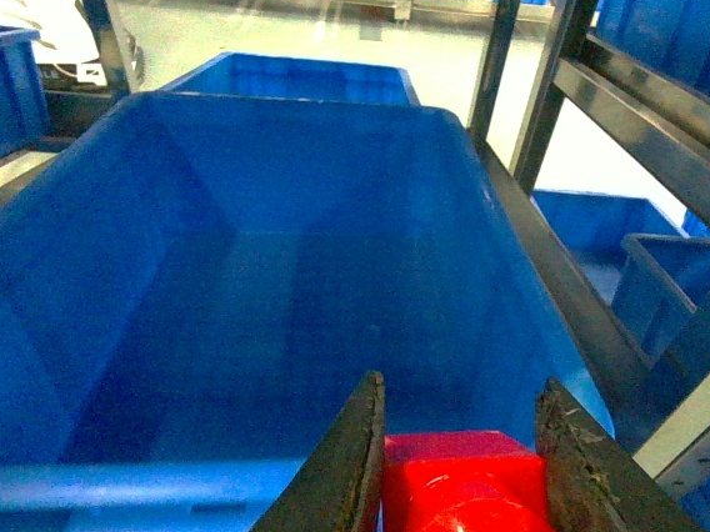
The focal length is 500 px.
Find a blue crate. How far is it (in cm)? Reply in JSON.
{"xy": [23, 109], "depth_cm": 85.1}
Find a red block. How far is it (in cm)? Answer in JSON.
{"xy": [463, 493], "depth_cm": 7.9}
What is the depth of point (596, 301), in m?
0.554
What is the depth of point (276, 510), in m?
0.064
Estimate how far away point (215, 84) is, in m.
0.795
